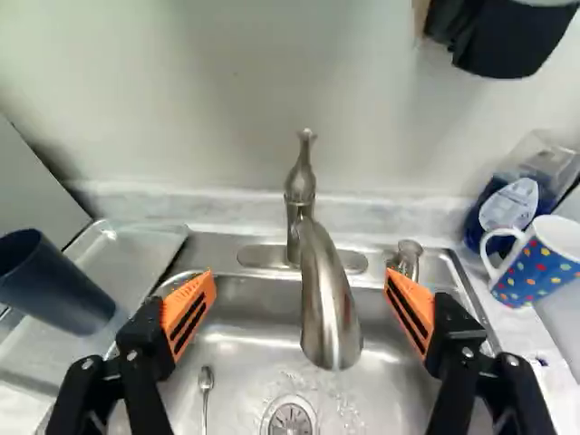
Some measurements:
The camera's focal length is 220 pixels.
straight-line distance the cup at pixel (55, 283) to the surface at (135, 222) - 26.3 cm
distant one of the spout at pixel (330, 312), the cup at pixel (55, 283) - The cup
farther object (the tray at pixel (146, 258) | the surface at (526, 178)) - The tray at pixel (146, 258)
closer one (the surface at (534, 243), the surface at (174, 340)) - The surface at (174, 340)
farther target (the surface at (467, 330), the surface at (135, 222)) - The surface at (135, 222)
